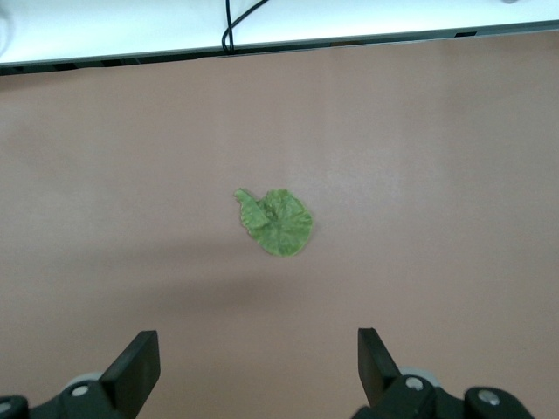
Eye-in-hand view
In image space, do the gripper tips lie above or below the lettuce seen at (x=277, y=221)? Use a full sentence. In the image, the gripper tips are below the lettuce seen at (x=277, y=221).
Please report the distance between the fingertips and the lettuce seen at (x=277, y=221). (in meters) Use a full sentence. Right now, the lettuce seen at (x=277, y=221) is 0.415 meters from the gripper tips.
